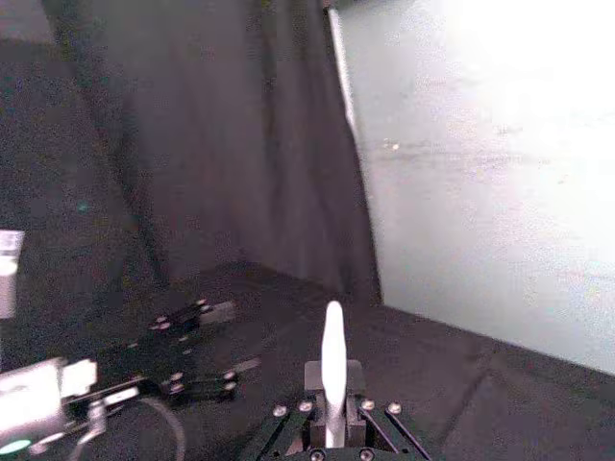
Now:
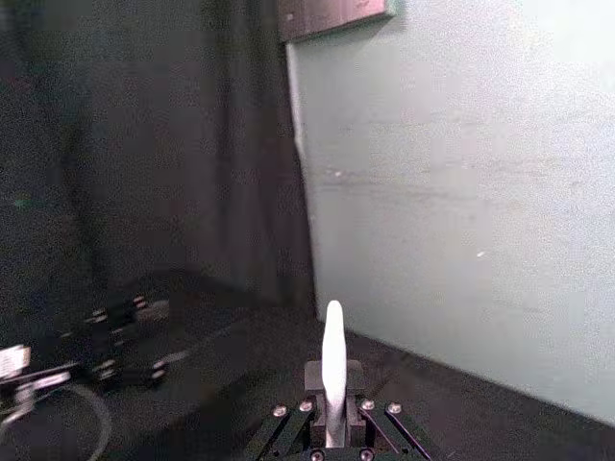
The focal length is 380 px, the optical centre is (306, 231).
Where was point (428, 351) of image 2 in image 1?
[510, 333]
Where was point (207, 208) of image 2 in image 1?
[259, 197]
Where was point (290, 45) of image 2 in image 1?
[333, 10]
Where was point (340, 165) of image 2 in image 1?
[398, 137]
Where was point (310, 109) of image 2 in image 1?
[360, 79]
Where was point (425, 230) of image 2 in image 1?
[501, 200]
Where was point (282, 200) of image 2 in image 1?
[337, 181]
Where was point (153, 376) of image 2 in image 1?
[226, 387]
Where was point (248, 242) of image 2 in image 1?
[304, 228]
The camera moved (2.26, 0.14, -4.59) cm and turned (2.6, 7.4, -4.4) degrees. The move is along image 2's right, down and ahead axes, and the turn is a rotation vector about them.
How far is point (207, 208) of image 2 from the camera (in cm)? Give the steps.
Same point in image 1: (259, 197)
Lens distortion: small
Corrected for the turn = (259, 197) rotated by (-2.6, -7.4, 4.4) degrees = (211, 208)
Parallax in x = 211 - 207 = 4 px, too small to triangulate
Depth by eye ≈ 86.2 cm
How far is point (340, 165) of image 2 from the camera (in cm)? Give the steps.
Same point in image 1: (398, 137)
Lens distortion: small
Corrected for the turn = (398, 137) rotated by (-2.6, -7.4, 4.4) degrees = (353, 162)
Parallax in x = 353 - 340 = 13 px
Pixels from centre = 353 - 306 = 47 px
Depth = (focal length · move right - pixels from centre · move ahead) / parallax = (380 · 2.26 - 47 · (-4.59)) / 13 = (858.8 - (-215.73)) / 13 = 1074.53 / 13 = 82.7 cm
